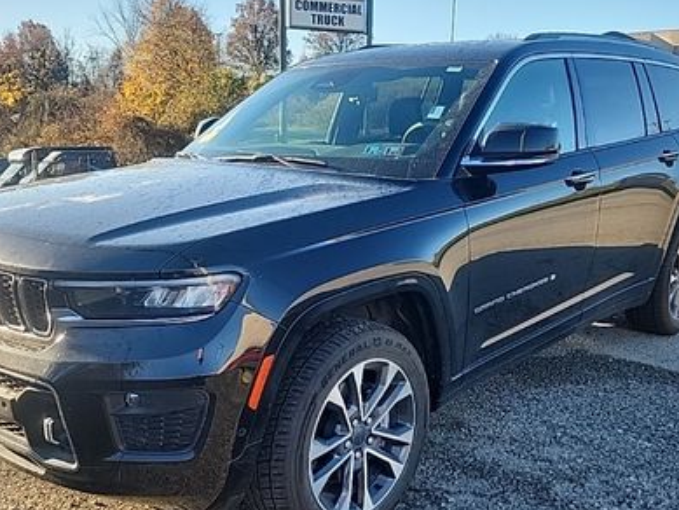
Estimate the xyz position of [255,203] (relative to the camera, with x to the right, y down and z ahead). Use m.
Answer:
(-0.31, -0.19, 2.80)

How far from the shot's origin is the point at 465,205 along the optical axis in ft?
10.4

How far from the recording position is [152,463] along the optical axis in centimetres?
230

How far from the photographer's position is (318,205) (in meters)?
2.77

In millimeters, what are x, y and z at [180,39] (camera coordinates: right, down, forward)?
(-7138, -9638, 35096)

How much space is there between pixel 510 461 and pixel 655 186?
7.21 feet

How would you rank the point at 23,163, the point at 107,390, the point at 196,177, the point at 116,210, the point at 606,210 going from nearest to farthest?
the point at 107,390, the point at 116,210, the point at 196,177, the point at 606,210, the point at 23,163

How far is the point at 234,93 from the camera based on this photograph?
105ft

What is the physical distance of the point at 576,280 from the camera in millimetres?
4068

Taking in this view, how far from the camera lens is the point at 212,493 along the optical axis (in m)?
2.38

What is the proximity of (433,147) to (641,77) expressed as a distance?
2.26 meters

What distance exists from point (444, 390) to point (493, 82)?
1414mm

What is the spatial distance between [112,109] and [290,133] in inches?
1417

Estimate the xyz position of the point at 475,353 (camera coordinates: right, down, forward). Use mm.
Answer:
(612, 444, 3368)

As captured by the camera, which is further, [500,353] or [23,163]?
[23,163]

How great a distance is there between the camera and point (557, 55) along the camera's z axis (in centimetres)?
401

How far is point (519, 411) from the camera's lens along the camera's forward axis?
4.06m

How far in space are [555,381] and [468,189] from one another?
184 cm

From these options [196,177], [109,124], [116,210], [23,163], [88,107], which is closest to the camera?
[116,210]

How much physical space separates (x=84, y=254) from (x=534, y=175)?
2164 millimetres

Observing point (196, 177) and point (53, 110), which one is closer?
point (196, 177)

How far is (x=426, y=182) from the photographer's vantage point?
3105 mm

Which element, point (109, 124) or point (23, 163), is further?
point (109, 124)
